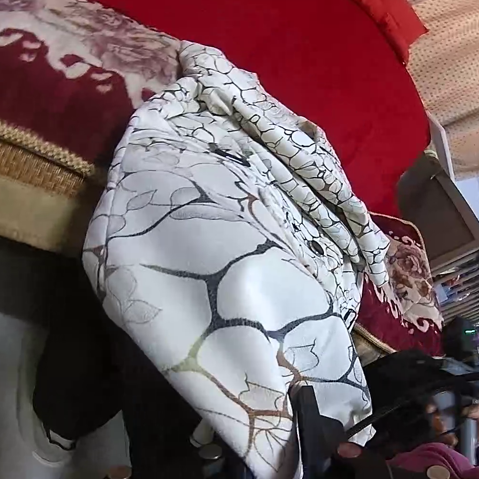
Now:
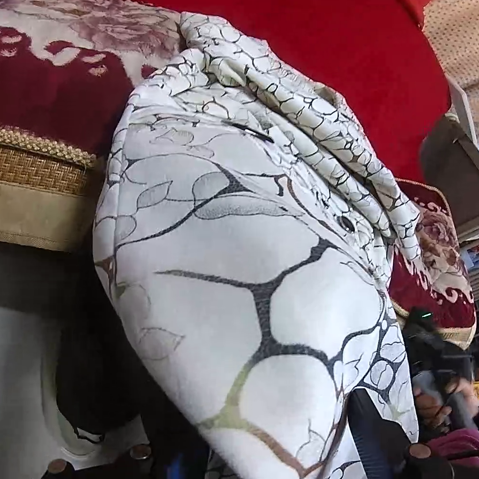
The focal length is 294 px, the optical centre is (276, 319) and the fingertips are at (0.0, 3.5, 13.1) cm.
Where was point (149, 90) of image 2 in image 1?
[148, 113]
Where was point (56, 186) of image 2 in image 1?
[55, 189]
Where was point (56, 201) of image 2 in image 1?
[54, 203]
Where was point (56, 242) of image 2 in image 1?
[48, 242]
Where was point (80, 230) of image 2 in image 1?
[71, 234]
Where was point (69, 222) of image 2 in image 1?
[63, 225]
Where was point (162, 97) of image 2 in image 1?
[159, 120]
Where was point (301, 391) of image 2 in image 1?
[240, 350]
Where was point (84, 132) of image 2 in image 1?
[86, 143]
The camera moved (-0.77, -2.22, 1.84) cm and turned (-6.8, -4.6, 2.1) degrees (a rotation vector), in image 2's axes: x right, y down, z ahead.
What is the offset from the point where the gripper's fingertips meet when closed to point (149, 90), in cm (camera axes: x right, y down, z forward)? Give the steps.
In image 1: (148, 113)
Lens distortion: too large to triangulate
Depth by eye ~ 16.8 cm
Right of the camera ~ -10.4 cm
Down from the camera ~ -18.7 cm
Offset = (right, down, depth) - fingertips = (-10.4, -18.7, 16.8) - (0.0, 3.5, 13.1) = (-10.4, -22.2, 3.7) cm
Between the fingers? no
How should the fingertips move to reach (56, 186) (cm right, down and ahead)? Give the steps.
In image 1: (55, 189)
Lens distortion: large, but it mostly cancels out here
Without the rotation = (55, 189) rotated by (6.8, 4.6, -2.1) degrees = (73, 162)
Shift in y = 162 - 186 = -24 px
Pixels from centre = 162 - 319 = -157 px
Depth = (focal length * move down - pixels from centre * move ahead) / shift = (294 * (-2.22) - (-157) * 1.84) / (-24) = (-652.68 - (-288.88)) / (-24) = -363.8 / (-24) = 15.2 cm
Right of the camera ~ -16.0 cm
Down from the camera ~ -9.6 cm
Offset = (right, down, depth) - fingertips = (-16.0, -9.6, 15.2) - (0.0, 3.5, 13.1) = (-16.0, -13.1, 2.1) cm
Between the fingers? no
